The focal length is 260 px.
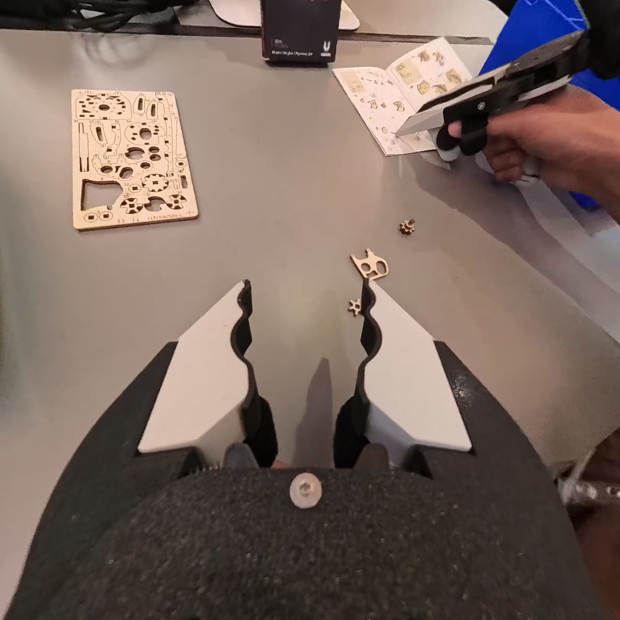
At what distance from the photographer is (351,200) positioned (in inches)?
10.62

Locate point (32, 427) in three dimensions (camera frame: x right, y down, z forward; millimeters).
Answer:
(-162, 68, 151)

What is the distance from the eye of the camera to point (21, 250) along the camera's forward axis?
18.8 centimetres

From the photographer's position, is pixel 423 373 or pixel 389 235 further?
pixel 389 235

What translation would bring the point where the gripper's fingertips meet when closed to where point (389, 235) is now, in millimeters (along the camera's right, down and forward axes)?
(79, -61, 108)

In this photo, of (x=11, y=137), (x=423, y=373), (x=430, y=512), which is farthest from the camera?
(x=11, y=137)

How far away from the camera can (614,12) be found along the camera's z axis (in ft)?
0.609

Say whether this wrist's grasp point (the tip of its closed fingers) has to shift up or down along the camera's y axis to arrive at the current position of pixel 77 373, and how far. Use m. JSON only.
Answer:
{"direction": "down", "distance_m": 0.055}

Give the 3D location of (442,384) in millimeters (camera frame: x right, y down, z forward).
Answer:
(39, 22, 76)

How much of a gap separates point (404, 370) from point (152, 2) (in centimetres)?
47.6

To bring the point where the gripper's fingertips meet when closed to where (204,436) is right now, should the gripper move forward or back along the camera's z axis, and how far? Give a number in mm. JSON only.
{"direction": "back", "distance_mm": 90}

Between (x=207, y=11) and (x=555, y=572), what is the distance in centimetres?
57.4

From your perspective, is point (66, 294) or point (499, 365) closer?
point (66, 294)

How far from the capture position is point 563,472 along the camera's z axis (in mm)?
200

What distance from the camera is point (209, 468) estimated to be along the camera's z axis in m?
0.066

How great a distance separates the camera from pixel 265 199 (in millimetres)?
248

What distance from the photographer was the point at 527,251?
290 millimetres

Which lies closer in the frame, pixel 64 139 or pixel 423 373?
pixel 423 373

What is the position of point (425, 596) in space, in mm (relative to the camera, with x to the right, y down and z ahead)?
(17, 42, 38)

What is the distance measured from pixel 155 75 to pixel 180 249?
0.229 m

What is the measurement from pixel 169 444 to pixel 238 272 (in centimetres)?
16.8

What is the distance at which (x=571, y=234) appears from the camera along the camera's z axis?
1.035 feet

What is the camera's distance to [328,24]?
0.318m

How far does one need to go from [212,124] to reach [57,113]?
0.136 metres

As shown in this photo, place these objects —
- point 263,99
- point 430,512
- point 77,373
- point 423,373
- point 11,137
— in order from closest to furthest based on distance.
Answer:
point 430,512 < point 423,373 < point 77,373 < point 11,137 < point 263,99

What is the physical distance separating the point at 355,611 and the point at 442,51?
574 millimetres

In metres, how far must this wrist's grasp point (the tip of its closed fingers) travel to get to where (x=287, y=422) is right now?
0.096
